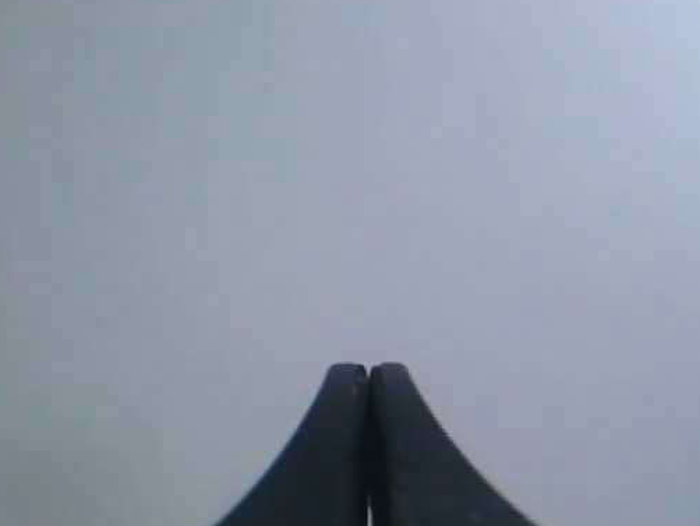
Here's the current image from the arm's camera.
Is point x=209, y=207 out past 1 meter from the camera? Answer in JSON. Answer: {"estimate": false}
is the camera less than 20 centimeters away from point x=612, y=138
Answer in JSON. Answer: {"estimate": false}
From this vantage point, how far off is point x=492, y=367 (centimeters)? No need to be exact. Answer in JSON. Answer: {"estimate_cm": 54}
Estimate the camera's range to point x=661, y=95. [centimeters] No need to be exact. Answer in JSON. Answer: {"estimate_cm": 51}
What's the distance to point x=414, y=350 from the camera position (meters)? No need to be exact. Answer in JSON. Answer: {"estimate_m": 0.53}
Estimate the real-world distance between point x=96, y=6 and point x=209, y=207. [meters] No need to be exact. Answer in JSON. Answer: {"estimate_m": 0.17}
